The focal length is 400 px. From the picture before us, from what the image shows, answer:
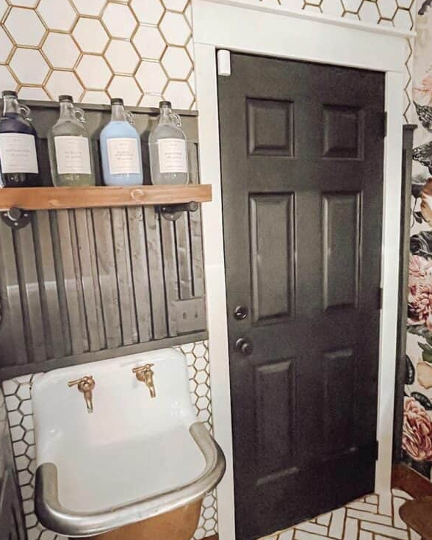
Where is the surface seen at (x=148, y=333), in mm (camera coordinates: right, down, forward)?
(-245, 228, 1408)

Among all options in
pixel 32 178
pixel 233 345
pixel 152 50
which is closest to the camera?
pixel 32 178

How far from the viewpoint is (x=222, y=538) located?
1.65m

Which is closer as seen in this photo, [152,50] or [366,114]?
[152,50]

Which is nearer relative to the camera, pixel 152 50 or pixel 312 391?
pixel 152 50

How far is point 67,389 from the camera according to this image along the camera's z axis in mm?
1240

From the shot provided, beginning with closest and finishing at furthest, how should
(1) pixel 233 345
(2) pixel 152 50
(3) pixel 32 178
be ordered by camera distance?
(3) pixel 32 178 < (2) pixel 152 50 < (1) pixel 233 345

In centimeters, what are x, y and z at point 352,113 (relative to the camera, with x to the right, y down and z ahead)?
(57, -66, 171)

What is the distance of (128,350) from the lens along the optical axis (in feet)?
4.51

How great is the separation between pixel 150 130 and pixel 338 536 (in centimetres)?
190

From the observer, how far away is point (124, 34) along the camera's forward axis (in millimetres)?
1273

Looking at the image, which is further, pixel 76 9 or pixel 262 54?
pixel 262 54

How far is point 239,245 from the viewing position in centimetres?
155

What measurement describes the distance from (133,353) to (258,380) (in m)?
0.58

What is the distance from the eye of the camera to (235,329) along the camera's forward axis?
1.59 m

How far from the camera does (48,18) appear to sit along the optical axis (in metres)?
1.17

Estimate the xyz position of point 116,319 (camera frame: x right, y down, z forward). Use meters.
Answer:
(-0.34, 0.17, 1.35)

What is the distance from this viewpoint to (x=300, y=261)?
1.68 metres

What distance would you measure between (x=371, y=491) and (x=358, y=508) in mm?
128

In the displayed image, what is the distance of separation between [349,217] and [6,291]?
4.55ft

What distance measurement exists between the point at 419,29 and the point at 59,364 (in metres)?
1.99

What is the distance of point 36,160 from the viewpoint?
3.46 feet

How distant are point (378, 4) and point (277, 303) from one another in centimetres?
129
